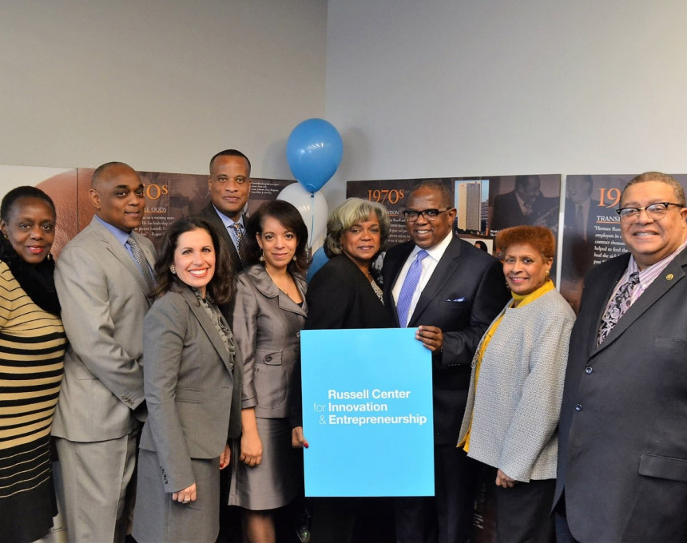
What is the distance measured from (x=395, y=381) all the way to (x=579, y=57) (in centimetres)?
213

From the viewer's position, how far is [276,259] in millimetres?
2723

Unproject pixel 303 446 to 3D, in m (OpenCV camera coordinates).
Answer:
(-0.17, 0.77, 2.62)

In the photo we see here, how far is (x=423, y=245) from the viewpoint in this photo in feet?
9.40

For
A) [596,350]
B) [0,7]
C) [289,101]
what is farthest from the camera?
[289,101]

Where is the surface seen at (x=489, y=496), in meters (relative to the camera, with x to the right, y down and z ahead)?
(0.75, 1.16, 3.08)

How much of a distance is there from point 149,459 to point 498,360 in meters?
1.46

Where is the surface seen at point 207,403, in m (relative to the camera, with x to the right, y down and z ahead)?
(-0.54, 0.52, 2.37)

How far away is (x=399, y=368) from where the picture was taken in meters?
2.60

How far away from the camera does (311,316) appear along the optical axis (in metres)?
2.66

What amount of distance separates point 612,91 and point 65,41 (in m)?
3.25

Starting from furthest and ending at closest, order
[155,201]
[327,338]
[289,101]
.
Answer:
[289,101]
[155,201]
[327,338]

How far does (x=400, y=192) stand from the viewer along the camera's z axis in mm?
4441

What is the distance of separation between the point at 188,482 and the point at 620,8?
10.3 feet

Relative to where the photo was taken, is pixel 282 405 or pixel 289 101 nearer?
pixel 282 405

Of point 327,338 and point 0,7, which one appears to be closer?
point 327,338

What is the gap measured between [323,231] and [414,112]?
1.14 m

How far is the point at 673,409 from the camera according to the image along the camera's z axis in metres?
1.98

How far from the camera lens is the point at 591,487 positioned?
213cm

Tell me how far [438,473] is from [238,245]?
161 cm

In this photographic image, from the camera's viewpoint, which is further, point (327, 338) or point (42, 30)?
point (42, 30)

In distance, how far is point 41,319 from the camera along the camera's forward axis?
246 cm

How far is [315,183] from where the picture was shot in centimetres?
445
